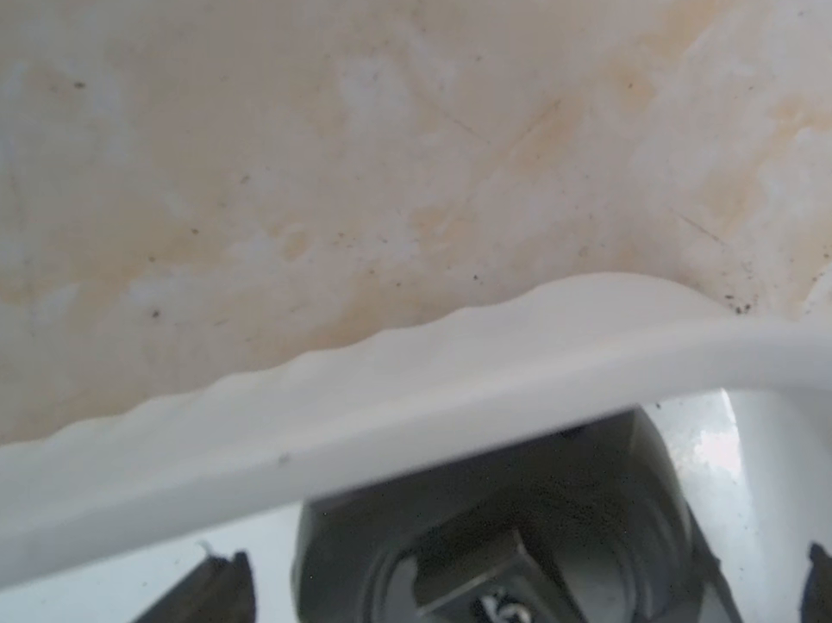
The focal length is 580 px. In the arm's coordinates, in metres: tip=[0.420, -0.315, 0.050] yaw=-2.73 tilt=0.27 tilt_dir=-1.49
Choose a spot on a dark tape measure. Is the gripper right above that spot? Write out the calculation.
Dark tape measure: at (516, 613)
Spot straight below the gripper: (503, 575)
Gap right in the image ≈ 0.001 m
Gap up in the image ≈ 0.003 m
Image right, in the arm's axes = (cos(yaw), sin(yaw)) = (cos(-2.73), sin(-2.73)) = (-0.916, -0.400)
Image up, in the arm's axes = (-sin(yaw), cos(yaw)) = (0.400, -0.916)
Move = gap right · image right + gap up · image up = 0.001 · (-0.916, -0.400) + 0.003 · (0.400, -0.916) = (0.000, -0.003) m
Target = tip + move = (0.420, -0.315) + (0.000, -0.003) = (0.420, -0.318) m
Length of the move = √(0.000² + (-0.003)²) = 0.003 m
Lined up (within 0.02 m)? 0.003 < 0.02, so yes
